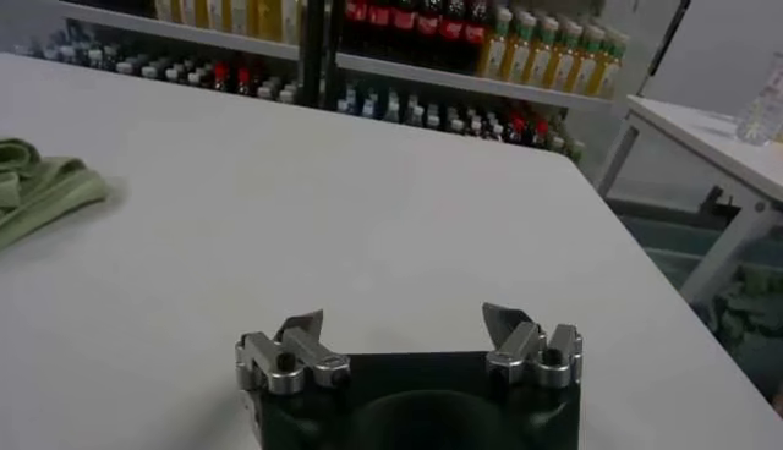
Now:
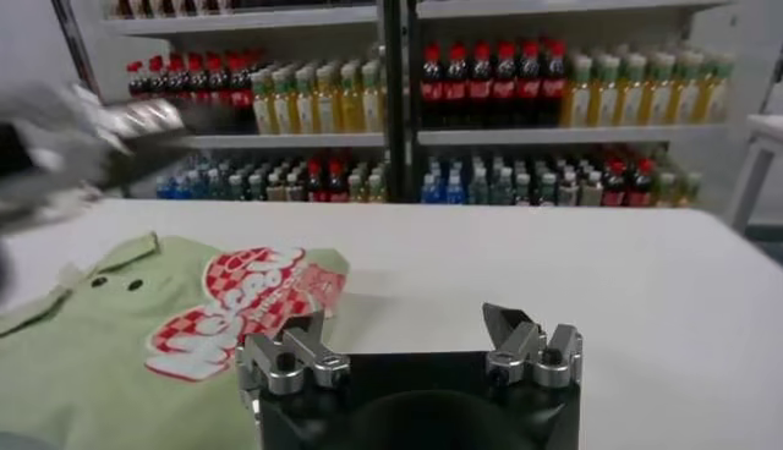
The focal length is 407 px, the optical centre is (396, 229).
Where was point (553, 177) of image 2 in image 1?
[461, 124]
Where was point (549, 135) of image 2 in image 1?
[464, 81]
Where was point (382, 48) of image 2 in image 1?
out of view
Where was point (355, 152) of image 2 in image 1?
[268, 63]
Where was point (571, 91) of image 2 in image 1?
[489, 41]
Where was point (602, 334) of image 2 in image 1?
[455, 232]
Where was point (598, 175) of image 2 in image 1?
[501, 129]
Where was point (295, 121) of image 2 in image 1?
[202, 13]
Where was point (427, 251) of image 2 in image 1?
[316, 150]
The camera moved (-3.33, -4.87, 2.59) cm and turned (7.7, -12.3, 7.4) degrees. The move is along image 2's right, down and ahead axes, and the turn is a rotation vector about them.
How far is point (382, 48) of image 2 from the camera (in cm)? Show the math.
In image 1: out of view, so can't triangulate
Depth ≈ 109.3 cm
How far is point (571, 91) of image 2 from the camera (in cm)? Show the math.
In image 1: (489, 41)
Lens distortion: small
Without the rotation = (489, 41) rotated by (-7.7, 12.3, -7.4) degrees = (556, 78)
Parallax in x = 556 - 571 = -15 px
Pixels from centre = 556 - 396 = 160 px
Depth = (focal length × move right - pixels from centre × move ahead) / parallax = (407 × (-3.33) - 160 × 2.59) / (-15) = (-1355.31 - 414.4) / (-15) = -1769.71 / (-15) = 118.0 cm
